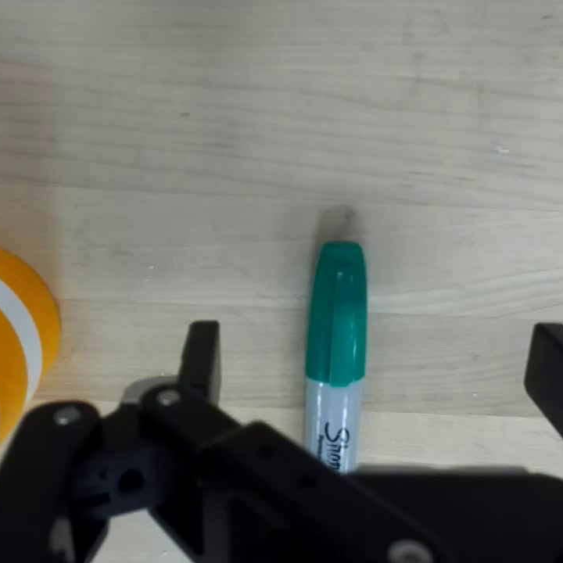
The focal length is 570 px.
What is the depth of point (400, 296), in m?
0.220
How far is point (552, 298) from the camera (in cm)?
22.1
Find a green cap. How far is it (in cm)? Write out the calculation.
Position in the image: (336, 329)
Opposite edges: (334, 385), (342, 242)
Size in the image = sqrt((342 - 334)**2 + (385 - 242)**2) = 143 px
Actual size ~ 5.3 cm
Distance = focal length * actual size / size in the image = 570 * 5.3 / 143 = 21.1 cm
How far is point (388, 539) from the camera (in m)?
0.071
